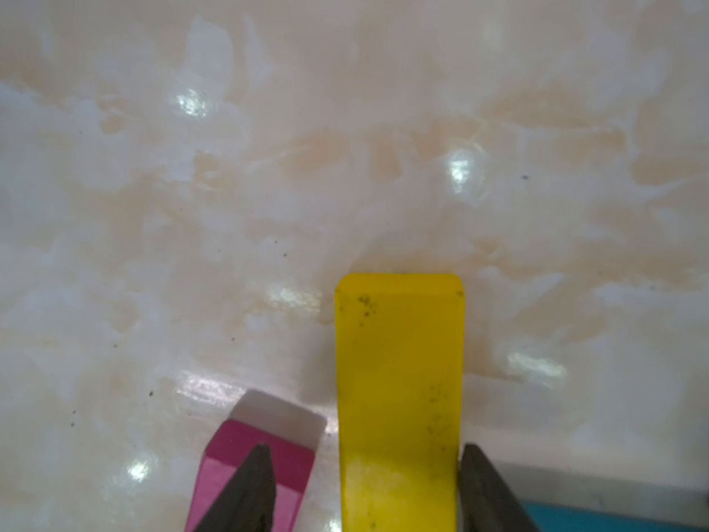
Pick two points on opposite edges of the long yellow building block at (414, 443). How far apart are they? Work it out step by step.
Physical span ≈ 2.7 cm
Edges: (340, 443), (458, 443)
Apparent span = 458 − 340 = 118 px
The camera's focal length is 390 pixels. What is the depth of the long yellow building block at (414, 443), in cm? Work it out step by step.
Depth = focal length × physical span ÷ apparent span = 390 × 2.7 ÷ 118 = 8.9 cm
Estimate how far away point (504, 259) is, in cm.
9.7
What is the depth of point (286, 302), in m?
0.11
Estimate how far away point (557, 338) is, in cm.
9.9
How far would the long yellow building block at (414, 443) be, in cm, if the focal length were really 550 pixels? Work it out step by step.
Depth = focal length × physical span ÷ apparent span = 550 × 2.7 ÷ 118 = 12.6 cm
